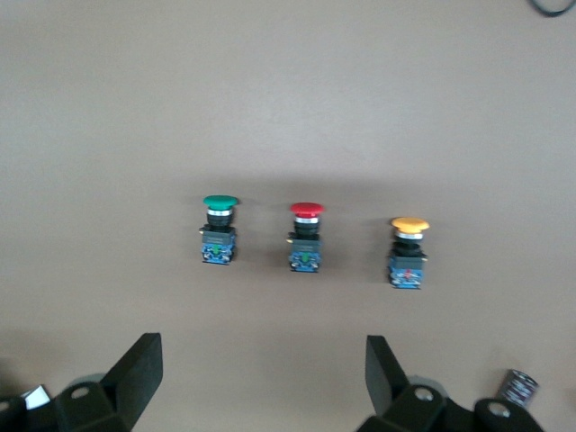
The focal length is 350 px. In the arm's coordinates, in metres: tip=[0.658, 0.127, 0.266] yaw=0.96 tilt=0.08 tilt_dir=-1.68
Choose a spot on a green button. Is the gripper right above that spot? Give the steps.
Green button: pixel (220, 229)
Spot straight below the gripper: (292, 236)
Gap right in the image ≈ -0.087 m
Gap up in the image ≈ 0.007 m
Image right, in the arm's axes = (cos(yaw), sin(yaw)) = (cos(0.96), sin(0.96)) = (0.574, 0.819)
Image up, in the arm's axes = (-sin(yaw), cos(yaw)) = (-0.819, 0.574)
Move = gap right · image right + gap up · image up = -0.087 · (0.574, 0.819) + 0.007 · (-0.819, 0.574) = (-0.056, -0.067) m
Goal = tip + move = (0.658, 0.127) + (-0.056, -0.067) = (0.602, 0.060) m
Distance to move = √((-0.056)² + (-0.067)²) = 0.087 m
Lined up (within 0.02 m)? 0.087 ≥ 0.02, so no
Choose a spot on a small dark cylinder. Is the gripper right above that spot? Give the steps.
Small dark cylinder: pixel (516, 387)
Spot straight below the gripper: (292, 236)
Gap right in the image ≈ 0.273 m
Gap up in the image ≈ -0.193 m
Image right, in the arm's axes = (cos(yaw), sin(yaw)) = (cos(0.96), sin(0.96)) = (0.574, 0.819)
Image up, in the arm's axes = (-sin(yaw), cos(yaw)) = (-0.819, 0.574)
Move = gap right · image right + gap up · image up = 0.273 · (0.574, 0.819) + (-0.193) · (-0.819, 0.574) = (0.315, 0.113) m
Goal = tip + move = (0.658, 0.127) + (0.315, 0.113) = (0.973, 0.240) m
Distance to move = √(0.315² + 0.113²) = 0.335 m
Lined up (within 0.02 m)? 0.335 ≥ 0.02, so no
